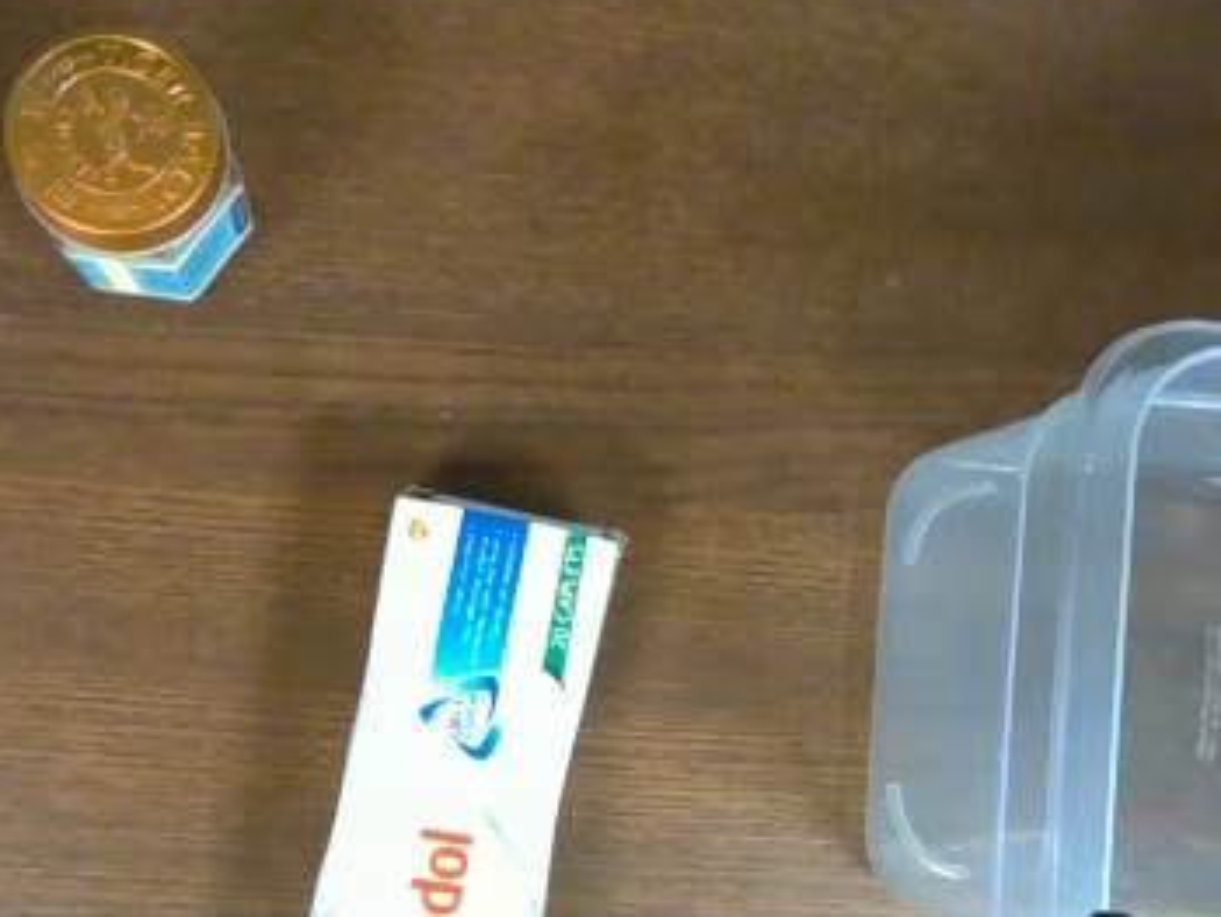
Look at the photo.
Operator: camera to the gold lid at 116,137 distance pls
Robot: The gold lid at 116,137 lies at roughly 20.8 centimeters from the camera.
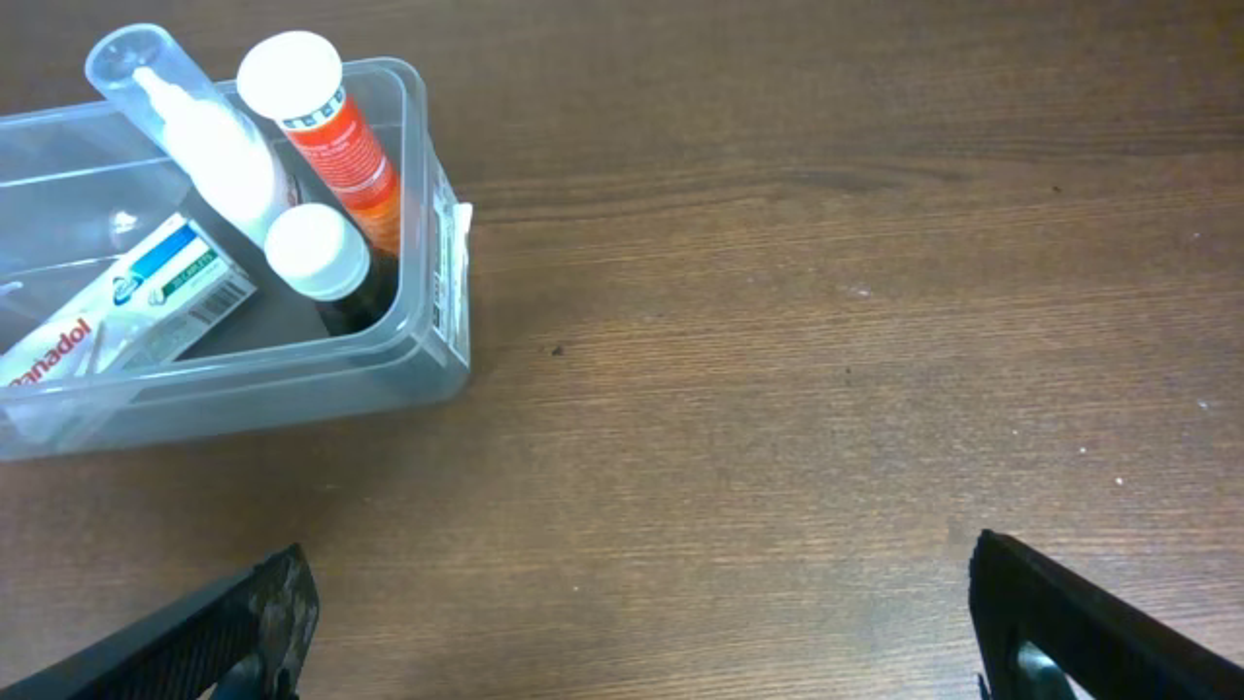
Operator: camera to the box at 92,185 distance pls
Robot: The box at 92,185 lies at roughly 31.3 centimeters from the camera.
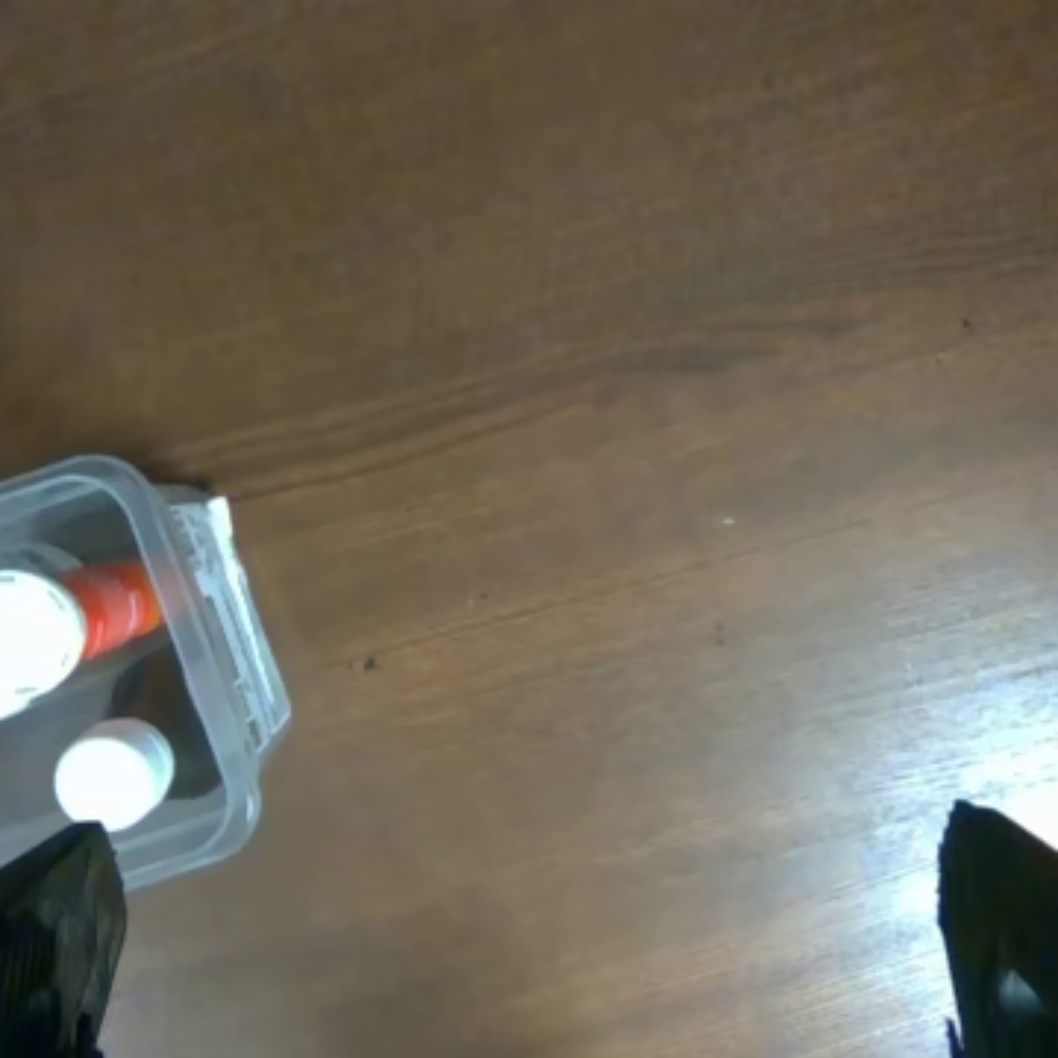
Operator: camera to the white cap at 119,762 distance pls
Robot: The white cap at 119,762 lies at roughly 28.4 centimeters from the camera.
